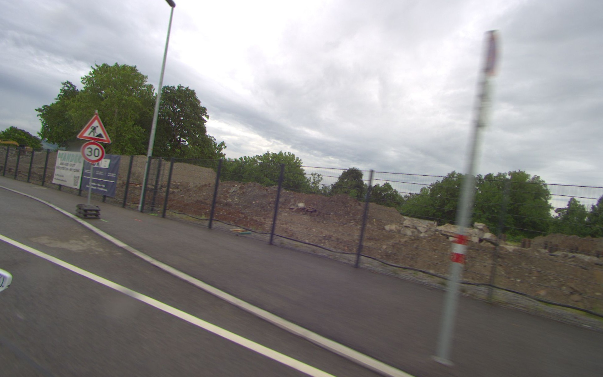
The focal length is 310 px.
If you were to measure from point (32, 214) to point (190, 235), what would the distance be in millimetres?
4447

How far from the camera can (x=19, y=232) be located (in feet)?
20.7

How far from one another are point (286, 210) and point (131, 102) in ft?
159

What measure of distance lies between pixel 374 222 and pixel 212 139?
56.2m

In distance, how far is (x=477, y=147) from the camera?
306 centimetres

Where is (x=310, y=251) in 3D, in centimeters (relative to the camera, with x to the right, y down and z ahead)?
(19, 136, 801)

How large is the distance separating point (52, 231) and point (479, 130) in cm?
808

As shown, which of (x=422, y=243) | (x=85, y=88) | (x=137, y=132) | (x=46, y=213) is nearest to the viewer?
(x=46, y=213)

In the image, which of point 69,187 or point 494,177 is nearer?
point 69,187

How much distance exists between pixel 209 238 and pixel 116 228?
2277 mm

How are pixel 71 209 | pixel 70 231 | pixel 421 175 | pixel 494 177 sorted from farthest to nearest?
1. pixel 494 177
2. pixel 71 209
3. pixel 70 231
4. pixel 421 175

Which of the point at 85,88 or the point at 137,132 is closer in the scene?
the point at 137,132

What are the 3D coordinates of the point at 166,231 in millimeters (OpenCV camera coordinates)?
(-3611, 886, 8219)

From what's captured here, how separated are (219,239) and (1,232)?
4.26 metres

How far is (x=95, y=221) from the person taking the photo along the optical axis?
852cm

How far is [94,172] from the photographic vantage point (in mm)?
14168

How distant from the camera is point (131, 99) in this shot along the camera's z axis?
56.8m

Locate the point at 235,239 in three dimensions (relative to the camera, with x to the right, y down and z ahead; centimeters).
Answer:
(-179, 110, 824)

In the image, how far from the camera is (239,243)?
7.90 m

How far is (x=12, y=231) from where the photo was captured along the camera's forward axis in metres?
6.29

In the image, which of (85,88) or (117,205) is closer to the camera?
(117,205)

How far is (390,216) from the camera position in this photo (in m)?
26.7

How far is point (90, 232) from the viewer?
722 centimetres
